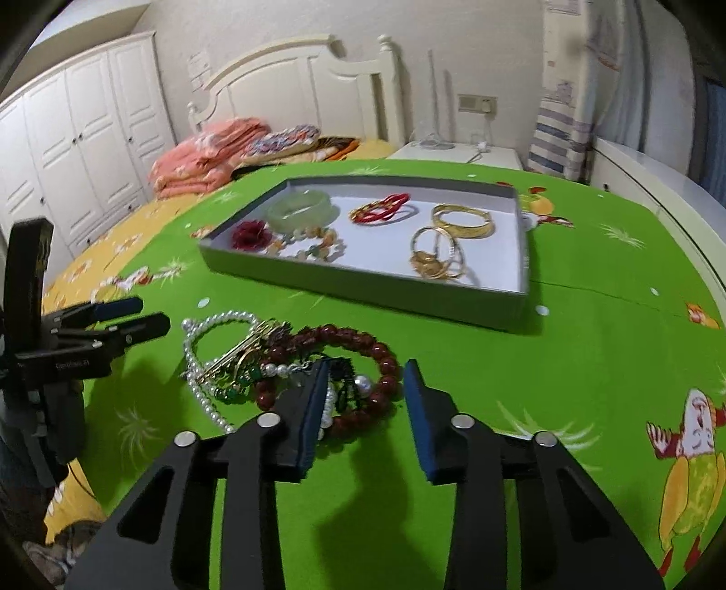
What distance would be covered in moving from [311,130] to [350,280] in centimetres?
114.7

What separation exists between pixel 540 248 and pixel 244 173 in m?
1.225

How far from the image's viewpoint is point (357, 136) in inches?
48.96

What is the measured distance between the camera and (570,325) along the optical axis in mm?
152

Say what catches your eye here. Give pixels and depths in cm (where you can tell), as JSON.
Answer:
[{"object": "pearl necklace", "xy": [202, 328]}, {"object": "grey tray", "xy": [363, 281], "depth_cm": 18.0}, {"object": "white nightstand", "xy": [458, 154], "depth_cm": 94.4}, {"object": "dark red bead bracelet", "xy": [363, 376]}]

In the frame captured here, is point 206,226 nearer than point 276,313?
No

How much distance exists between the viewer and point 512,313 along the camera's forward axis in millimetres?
148

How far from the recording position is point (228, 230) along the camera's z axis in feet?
0.916

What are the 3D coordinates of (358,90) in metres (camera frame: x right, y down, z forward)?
(-0.033, -0.998, 1.063)

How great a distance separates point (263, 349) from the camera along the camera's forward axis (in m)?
0.161

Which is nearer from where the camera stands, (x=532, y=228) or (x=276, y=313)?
(x=276, y=313)

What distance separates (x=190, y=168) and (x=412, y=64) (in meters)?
1.181

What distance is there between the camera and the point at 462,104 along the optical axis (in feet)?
3.190

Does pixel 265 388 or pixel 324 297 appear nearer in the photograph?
pixel 265 388

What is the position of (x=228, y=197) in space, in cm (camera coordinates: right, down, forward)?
(-25.0, -18.8, 44.4)

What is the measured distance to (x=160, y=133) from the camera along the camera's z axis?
1.559 m

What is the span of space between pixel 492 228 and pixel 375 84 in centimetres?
122.6

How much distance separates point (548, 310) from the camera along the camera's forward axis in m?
0.165
